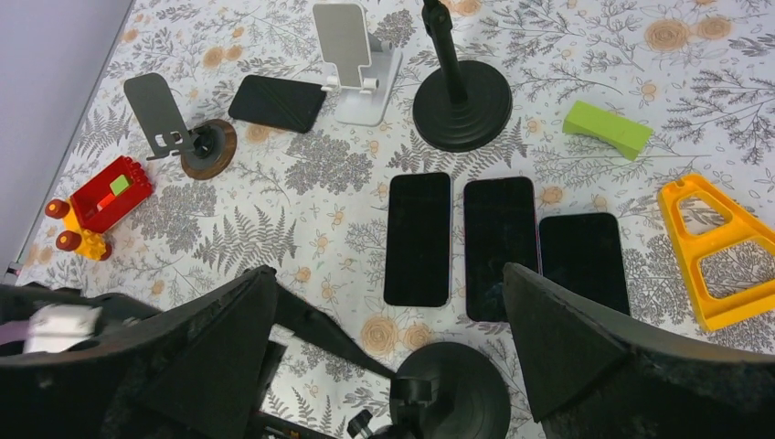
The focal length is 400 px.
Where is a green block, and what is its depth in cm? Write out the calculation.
Pixel: (590, 121)
Endpoints: (569, 114), (644, 145)
Apparent span = √((644 − 569)² + (145 − 114)²) = 81 px
Actual span ≈ 7.4 cm
Distance from the camera = focal length × actual span / apparent span = 400 × 7.4 / 81 = 36.5 cm
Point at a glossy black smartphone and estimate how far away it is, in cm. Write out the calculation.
Pixel: (420, 191)
Endpoints: (415, 305), (421, 174)
Apparent span = √((421 − 415)² + (305 − 174)²) = 131 px
Actual span ≈ 14.3 cm
Distance from the camera = focal length × actual span / apparent span = 400 × 14.3 / 131 = 43.7 cm
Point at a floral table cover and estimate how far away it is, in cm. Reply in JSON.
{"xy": [668, 61], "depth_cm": 40.1}
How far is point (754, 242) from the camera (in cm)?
33.5
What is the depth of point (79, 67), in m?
0.75
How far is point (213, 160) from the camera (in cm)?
54.6
